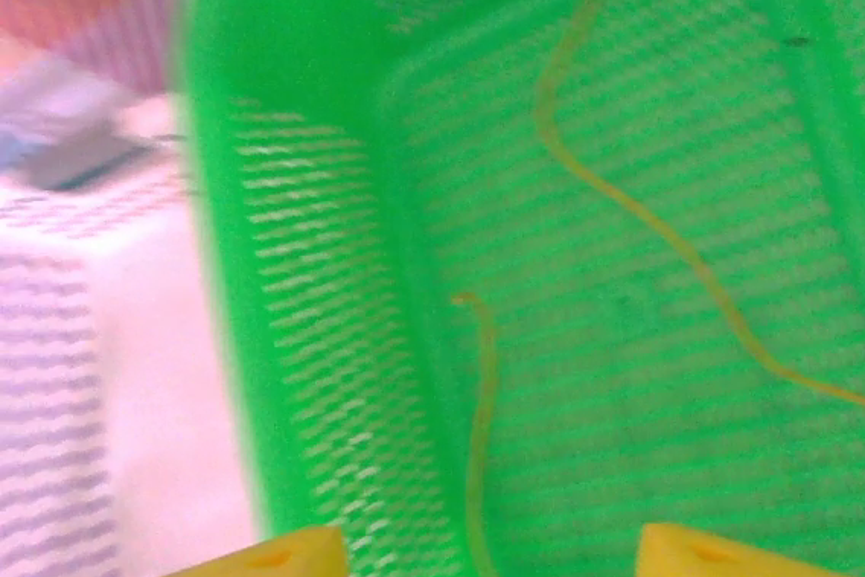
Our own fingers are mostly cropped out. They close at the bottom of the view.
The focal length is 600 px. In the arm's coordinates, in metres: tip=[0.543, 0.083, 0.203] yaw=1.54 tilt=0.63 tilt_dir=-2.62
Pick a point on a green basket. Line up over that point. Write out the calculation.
Green basket: pixel (306, 360)
Spot straight below the gripper: (636, 436)
Gap right in the picture ≈ -0.117 m
Gap up in the picture ≈ 0.034 m
Picture right, in the arm's axes = (cos(yaw), sin(yaw)) = (cos(1.54), sin(1.54)) = (0.031, 1.000)
Picture up, in the arm's axes = (-sin(yaw), cos(yaw)) = (-1.000, 0.031)
Move = gap right · picture right + gap up · picture up = -0.117 · (0.031, 1.000) + 0.034 · (-1.000, 0.031) = (-0.038, -0.116) m
Target = tip + move = (0.543, 0.083) + (-0.038, -0.116) = (0.505, -0.033) m
Length of the move = √((-0.038)² + (-0.116)²) = 0.122 m
Lined up already (within 0.02 m)? 0.122 ≥ 0.02, so no
